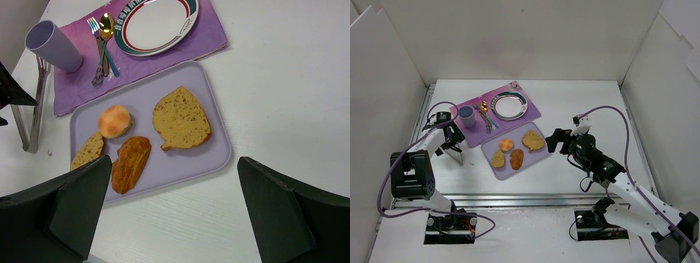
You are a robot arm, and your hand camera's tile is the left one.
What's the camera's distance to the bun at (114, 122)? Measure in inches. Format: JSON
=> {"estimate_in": 15.5}
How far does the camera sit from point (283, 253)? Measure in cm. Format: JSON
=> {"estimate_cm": 8.4}
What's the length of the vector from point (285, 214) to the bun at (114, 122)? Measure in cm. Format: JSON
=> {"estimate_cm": 35.0}
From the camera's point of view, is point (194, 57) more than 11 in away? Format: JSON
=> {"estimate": true}
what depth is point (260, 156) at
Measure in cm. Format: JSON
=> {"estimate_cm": 32.4}
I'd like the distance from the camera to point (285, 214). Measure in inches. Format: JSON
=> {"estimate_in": 3.2}
